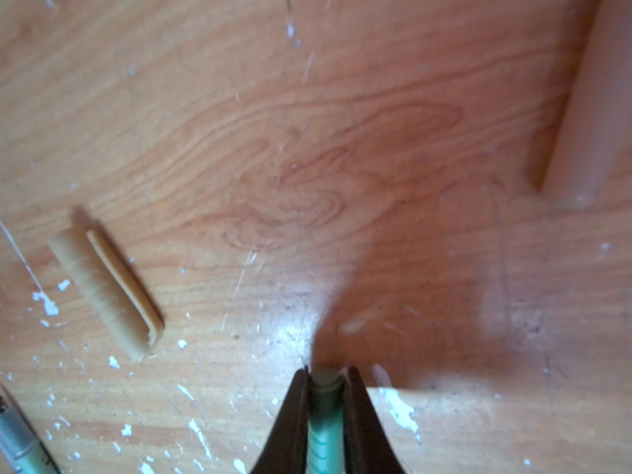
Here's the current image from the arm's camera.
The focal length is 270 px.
depth to pixel column 286, row 294 = 0.097 m
shallower of the pale green cap at column 326, row 435 and pixel column 463, row 114 = Pixel column 463, row 114
deeper object, pixel column 496, row 362 vs pixel column 78, row 290 = Pixel column 78, row 290
